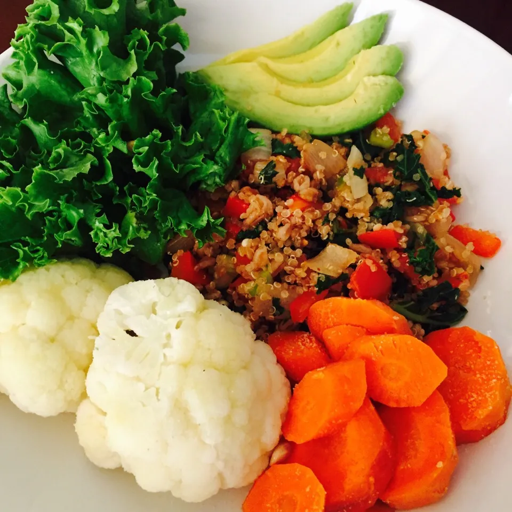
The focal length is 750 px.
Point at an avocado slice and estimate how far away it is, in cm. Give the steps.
Position in the image: (313, 90)
Edge pixels: (207, 80), (401, 66)
Span in the image = sqrt((401 - 207)^2 + (80 - 66)^2) = 195 px
Real span: about 8.2 cm
Distance from the camera = focal length * real span / span in the image = 750 * 8.2 / 195 = 31.5 cm
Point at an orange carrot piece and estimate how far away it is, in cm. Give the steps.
Position in the image: (398, 368)
Edge pixels: (348, 347), (437, 386)
Span in the image = sqrt((437 - 348)^2 + (386 - 347)^2) = 97 px
Real span: about 3.3 cm
Distance from the camera = focal length * real span / span in the image = 750 * 3.3 / 97 = 25.5 cm
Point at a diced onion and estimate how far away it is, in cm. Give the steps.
Position in the image: (354, 179)
Edge pixels: (353, 145), (359, 198)
Span in the image = sqrt((359 - 353)^2 + (198 - 145)^2) = 53 px
Real span: about 2.1 cm
Distance from the camera = focal length * real span / span in the image = 750 * 2.1 / 53 = 29.7 cm
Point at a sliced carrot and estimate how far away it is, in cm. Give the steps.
Position in the image: (420, 453)
Edge pixels: (415, 507), (433, 392)
Span in the image = sqrt((433 - 415)^2 + (507 - 392)^2) = 116 px
Real span: about 3.9 cm
Distance from the camera = focal length * real span / span in the image = 750 * 3.9 / 116 = 25.2 cm
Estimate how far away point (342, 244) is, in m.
0.297
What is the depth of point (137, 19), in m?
0.293
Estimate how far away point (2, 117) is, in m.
0.285
